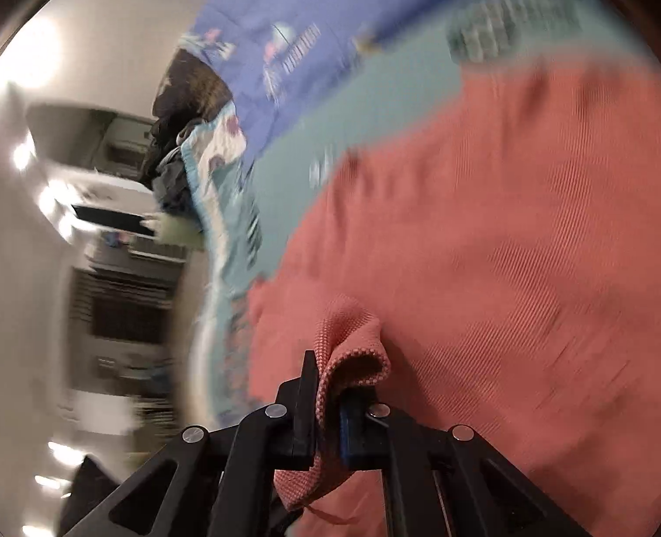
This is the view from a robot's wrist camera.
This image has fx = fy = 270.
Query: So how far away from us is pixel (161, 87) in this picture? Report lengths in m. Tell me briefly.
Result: The range from the camera to pixel (161, 87) is 0.795 meters.
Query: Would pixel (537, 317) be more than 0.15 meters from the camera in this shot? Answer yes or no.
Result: No
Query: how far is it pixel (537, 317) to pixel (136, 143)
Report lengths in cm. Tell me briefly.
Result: The actual distance between pixel (537, 317) and pixel (136, 143) is close to 362.8 centimeters.
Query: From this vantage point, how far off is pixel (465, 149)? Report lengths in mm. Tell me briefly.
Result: The range from the camera to pixel (465, 149) is 133 millimeters.
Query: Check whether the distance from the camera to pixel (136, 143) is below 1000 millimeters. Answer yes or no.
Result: No
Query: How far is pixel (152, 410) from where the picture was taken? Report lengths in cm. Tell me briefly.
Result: Pixel (152, 410) is at a depth of 258.6 centimeters.
